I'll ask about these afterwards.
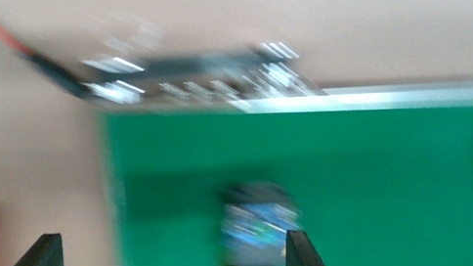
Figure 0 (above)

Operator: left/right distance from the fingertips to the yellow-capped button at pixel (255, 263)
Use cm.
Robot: 4.4 right
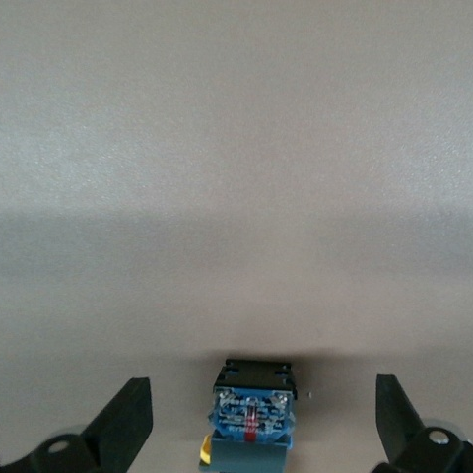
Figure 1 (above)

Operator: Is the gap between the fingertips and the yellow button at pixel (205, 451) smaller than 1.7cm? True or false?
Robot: false
